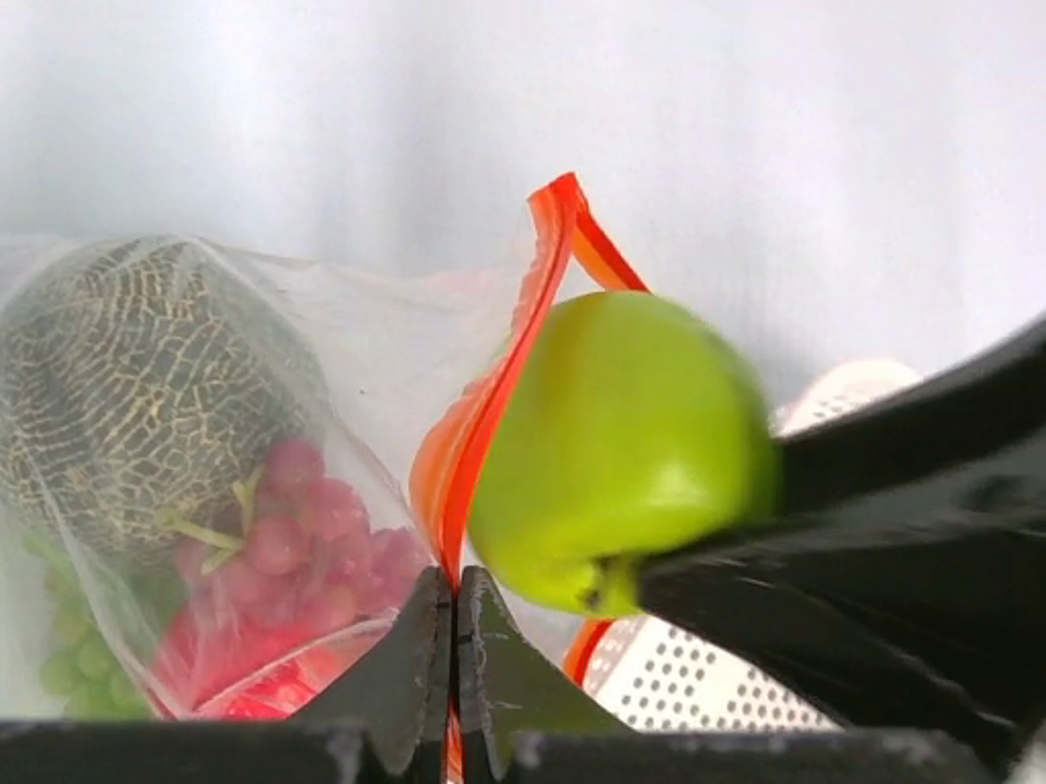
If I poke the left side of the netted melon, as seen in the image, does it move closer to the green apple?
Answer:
yes
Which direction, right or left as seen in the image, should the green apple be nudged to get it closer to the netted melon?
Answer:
left
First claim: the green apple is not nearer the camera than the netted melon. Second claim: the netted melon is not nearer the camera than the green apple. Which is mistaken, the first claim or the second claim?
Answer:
the first claim
